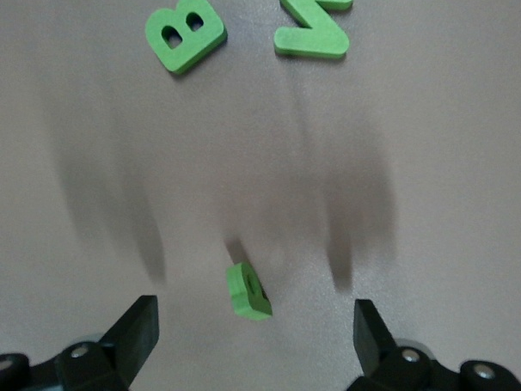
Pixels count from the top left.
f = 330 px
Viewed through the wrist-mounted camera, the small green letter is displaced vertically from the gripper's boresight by 0.018 m up.
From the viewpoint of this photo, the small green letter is 0.147 m away.
